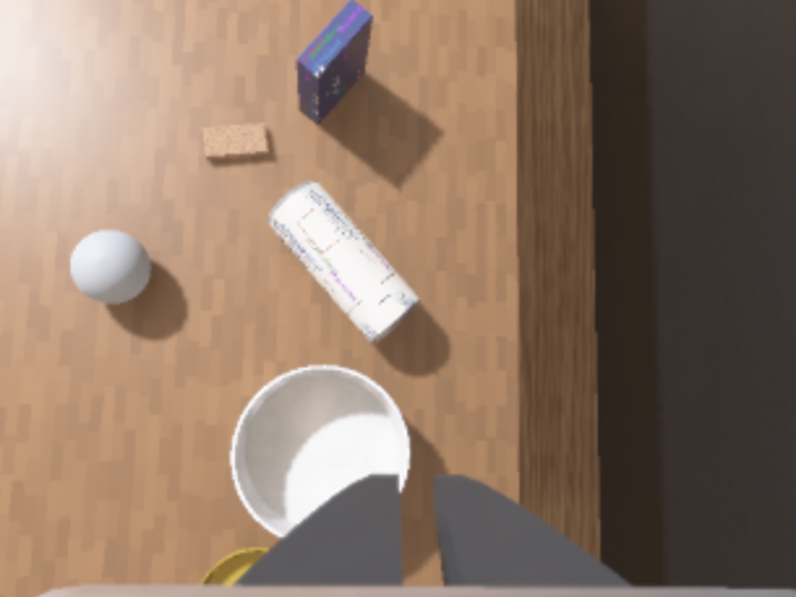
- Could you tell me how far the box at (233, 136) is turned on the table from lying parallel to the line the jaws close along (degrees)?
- approx. 9 deg
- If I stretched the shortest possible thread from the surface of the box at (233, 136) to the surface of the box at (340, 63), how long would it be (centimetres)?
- approx. 3.3 centimetres
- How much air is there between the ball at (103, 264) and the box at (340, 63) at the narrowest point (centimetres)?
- approx. 17.4 centimetres
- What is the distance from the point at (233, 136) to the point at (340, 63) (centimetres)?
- approx. 11.3 centimetres
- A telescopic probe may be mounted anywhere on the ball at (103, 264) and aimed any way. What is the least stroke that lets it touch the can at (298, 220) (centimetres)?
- approx. 9.6 centimetres
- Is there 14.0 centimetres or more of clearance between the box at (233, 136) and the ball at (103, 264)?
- no
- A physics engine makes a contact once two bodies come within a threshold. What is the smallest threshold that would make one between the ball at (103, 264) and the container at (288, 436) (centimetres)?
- approx. 12.3 centimetres
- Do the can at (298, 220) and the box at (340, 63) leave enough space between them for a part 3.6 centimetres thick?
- yes
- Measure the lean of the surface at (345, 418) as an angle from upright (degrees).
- approx. 90 deg
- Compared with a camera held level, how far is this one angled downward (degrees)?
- approx. 79 deg
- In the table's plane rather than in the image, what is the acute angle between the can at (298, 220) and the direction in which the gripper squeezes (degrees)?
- approx. 48 deg
